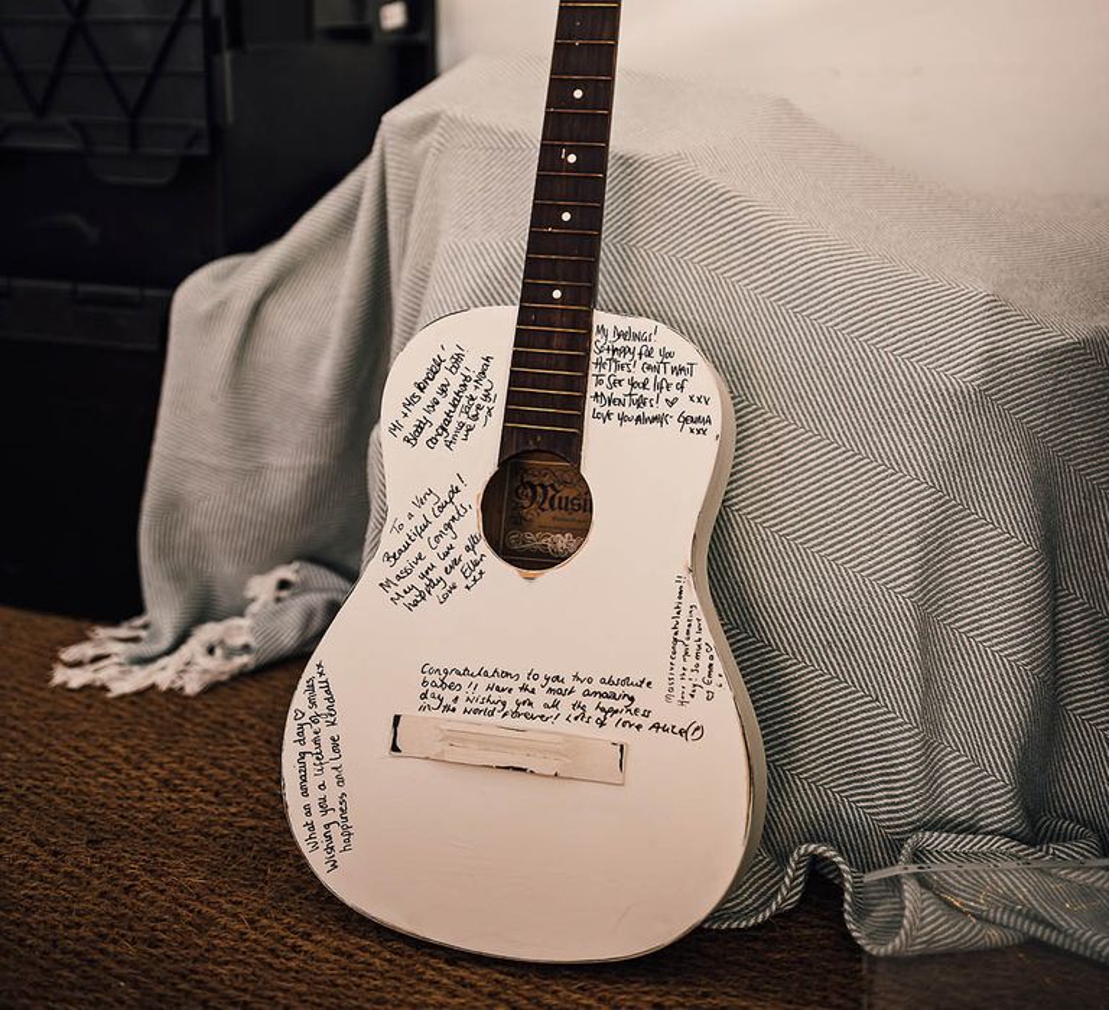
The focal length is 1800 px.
<question>Is the fret wire at (550, 351) at less than 3 meters from the camera? Return JSON.</question>
<answer>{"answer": true}</answer>
<question>Need depth of the guitar bridge from the camera. In m, please. Return JSON.</question>
<answer>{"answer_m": 1.28}</answer>
<question>Determine whether the guitar sound hole is positioned at a distance of less than 3 meters from the camera. Return JSON.</question>
<answer>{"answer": true}</answer>
<question>How far is pixel (783, 523) from where the picture was taken in m? Return JSON.</question>
<answer>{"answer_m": 1.38}</answer>
<question>How far does the camera sit from pixel (563, 645) in m? Return JSON.</question>
<answer>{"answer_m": 1.29}</answer>
<question>Would you say pixel (19, 673) is behind pixel (396, 763), depth-wise, from the camera's view? Return JSON.</question>
<answer>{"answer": true}</answer>
